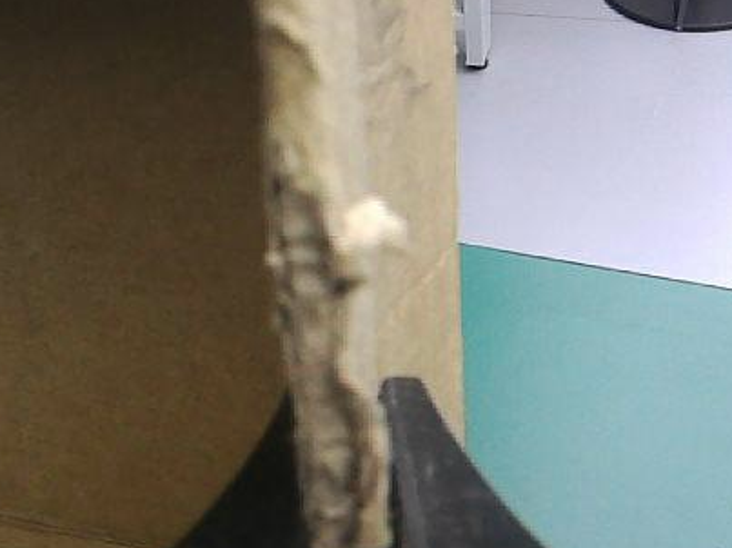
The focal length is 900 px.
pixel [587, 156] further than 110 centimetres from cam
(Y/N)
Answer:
Y.
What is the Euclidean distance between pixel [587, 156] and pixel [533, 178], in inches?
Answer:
I'd say 5.8 inches.
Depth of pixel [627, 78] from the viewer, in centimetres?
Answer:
About 225.5 centimetres from the camera.
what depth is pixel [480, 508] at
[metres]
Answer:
0.088 metres.
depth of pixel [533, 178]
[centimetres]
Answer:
Maybe 204.1 centimetres.
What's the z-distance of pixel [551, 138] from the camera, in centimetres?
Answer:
It's about 212.5 centimetres away.
